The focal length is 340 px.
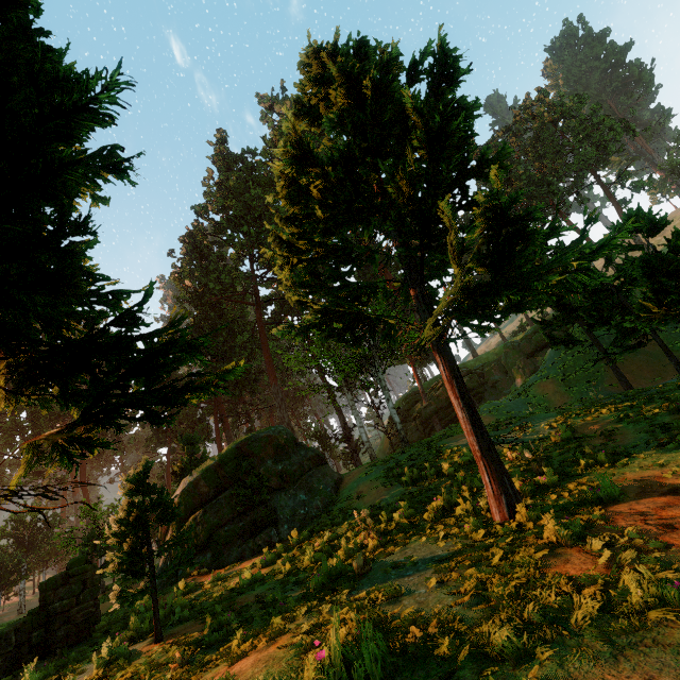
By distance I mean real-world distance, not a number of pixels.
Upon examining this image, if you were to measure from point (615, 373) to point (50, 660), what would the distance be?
27256 mm

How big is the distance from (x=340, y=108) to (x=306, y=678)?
9908 millimetres

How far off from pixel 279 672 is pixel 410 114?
785 centimetres

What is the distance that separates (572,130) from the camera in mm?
51188

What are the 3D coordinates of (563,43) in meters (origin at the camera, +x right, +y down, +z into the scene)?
(50.32, -66.82, 76.50)

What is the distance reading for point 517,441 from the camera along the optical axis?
12.6m

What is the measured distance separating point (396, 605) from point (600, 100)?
10287cm

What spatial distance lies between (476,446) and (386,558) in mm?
2829

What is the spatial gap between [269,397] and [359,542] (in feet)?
122

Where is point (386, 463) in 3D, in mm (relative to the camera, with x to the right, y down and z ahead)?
(2143, 5740, 15766)

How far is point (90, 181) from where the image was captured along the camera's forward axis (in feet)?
4.20

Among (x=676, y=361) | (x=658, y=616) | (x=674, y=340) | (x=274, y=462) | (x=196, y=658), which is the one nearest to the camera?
(x=658, y=616)

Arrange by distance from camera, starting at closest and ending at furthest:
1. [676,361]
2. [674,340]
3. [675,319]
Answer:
[675,319] < [676,361] < [674,340]

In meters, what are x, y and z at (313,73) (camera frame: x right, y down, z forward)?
(-0.74, -7.58, 9.69)

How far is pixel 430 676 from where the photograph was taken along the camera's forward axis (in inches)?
102

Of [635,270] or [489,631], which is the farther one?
[635,270]

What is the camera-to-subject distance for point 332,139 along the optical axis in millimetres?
11609

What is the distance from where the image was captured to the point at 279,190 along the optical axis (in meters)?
9.03

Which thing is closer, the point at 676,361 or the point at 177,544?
the point at 177,544

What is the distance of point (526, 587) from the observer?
349 cm

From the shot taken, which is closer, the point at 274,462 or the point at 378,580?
the point at 378,580

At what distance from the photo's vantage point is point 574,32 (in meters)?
73.8

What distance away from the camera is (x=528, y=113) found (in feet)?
184
